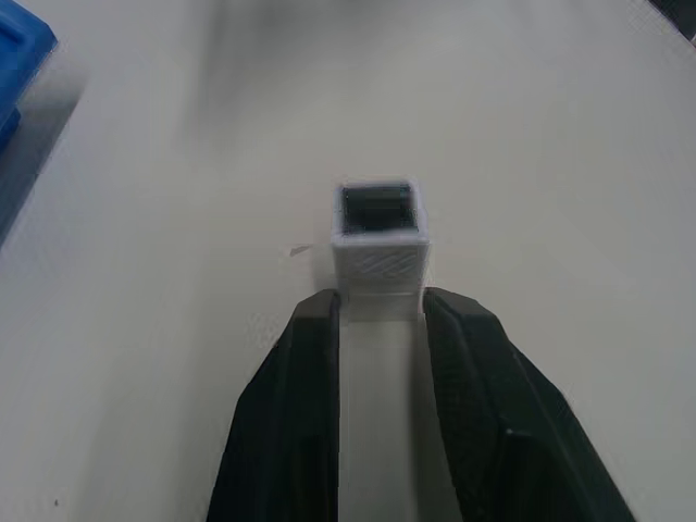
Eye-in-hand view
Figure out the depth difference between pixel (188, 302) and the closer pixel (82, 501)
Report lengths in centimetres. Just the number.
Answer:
2.6
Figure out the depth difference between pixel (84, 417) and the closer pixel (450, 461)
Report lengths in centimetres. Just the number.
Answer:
2.2
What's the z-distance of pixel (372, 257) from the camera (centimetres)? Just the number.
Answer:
8.9
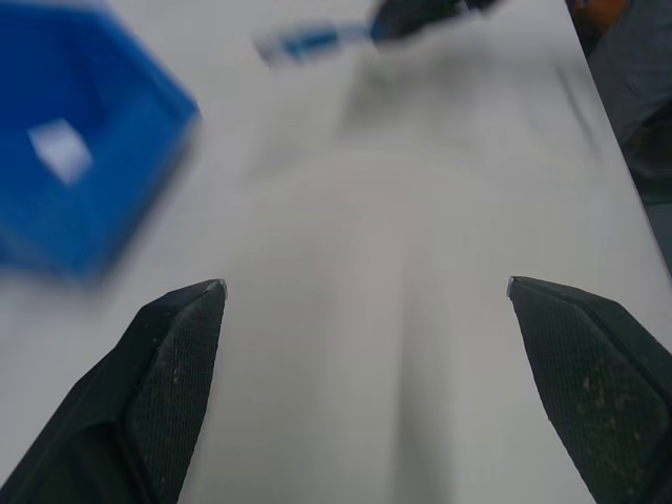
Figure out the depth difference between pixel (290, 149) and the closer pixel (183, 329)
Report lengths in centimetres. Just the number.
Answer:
18.1
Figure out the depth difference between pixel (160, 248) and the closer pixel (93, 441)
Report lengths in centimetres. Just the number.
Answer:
14.7
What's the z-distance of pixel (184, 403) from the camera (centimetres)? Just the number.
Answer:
7.4
